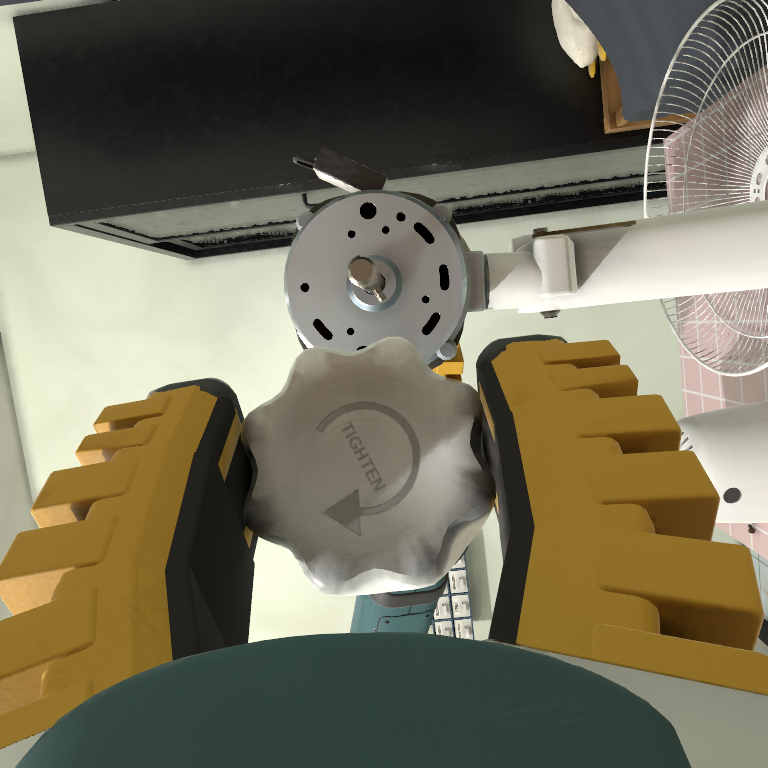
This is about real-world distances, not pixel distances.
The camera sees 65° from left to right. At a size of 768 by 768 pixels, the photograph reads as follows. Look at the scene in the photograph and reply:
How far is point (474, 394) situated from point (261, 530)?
0.048 metres

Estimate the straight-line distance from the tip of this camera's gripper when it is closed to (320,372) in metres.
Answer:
0.018

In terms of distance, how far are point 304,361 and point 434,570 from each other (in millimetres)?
47

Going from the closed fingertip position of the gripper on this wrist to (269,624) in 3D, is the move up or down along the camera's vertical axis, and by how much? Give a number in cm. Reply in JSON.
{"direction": "down", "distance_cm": 86.5}

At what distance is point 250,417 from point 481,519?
0.165ft

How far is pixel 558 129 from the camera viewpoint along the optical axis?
1202 mm

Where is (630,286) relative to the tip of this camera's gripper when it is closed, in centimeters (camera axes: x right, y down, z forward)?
(12.5, -6.2, 17.7)

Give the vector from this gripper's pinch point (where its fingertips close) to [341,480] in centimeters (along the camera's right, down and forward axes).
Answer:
(-0.4, 0.4, -0.4)

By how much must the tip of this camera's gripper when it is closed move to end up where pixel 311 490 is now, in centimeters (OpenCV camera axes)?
(-1.0, 0.6, -0.4)

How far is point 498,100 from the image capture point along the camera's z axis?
47.24 inches

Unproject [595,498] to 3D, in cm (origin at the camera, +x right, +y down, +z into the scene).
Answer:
(2.7, 1.4, 7.6)

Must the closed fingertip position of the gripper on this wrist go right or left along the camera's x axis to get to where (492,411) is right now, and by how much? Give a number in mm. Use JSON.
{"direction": "right", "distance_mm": 22}

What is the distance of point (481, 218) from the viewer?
197.5 centimetres

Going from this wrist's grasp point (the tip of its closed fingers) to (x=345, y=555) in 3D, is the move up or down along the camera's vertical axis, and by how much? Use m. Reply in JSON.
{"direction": "down", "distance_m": 0.017}

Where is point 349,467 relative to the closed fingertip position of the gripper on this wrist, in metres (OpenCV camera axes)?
(-0.003, 0.002, -0.004)

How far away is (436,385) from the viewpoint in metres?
0.116

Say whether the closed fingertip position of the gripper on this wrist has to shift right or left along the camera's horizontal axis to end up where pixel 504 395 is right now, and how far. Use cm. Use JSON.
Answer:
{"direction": "right", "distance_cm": 2.4}

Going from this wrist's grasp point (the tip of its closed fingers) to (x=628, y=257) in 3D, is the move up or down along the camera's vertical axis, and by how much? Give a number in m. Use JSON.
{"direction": "up", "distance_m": 0.075}

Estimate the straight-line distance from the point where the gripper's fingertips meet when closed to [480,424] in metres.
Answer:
0.023

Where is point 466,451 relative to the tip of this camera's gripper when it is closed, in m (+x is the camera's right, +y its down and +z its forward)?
(0.019, -0.001, -0.006)
